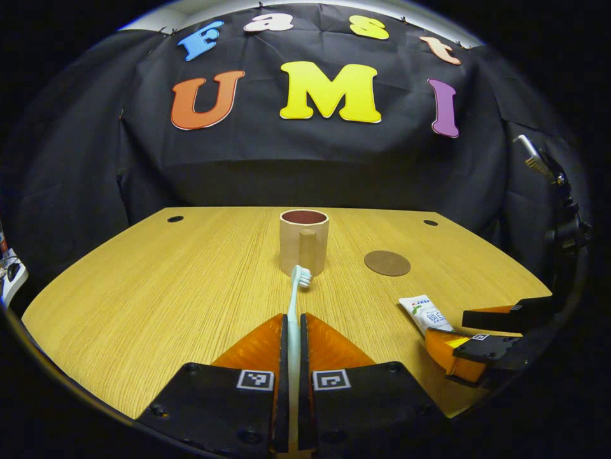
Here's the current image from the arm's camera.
Looking at this photo, is the wooden desktop at (146, 286) farther from the camera than the spot at (363, 255)? -> no
Tell me the distance from the viewpoint to the spot at (172, 241). Give it in centimeters. Roughly is fine. -> 38 cm
Tell me which of the coaster at (387, 262) and the beige cup at (303, 242) sits nearer to the lens. -> the beige cup
What is the distance between the camera and the spot at (152, 125)? Give it in centimeters. Roughly is fine. -> 50 cm
Along the viewing direction, how far away is the spot at (429, 105)? Give it in centimeters. Roughly is fine. -> 50 cm
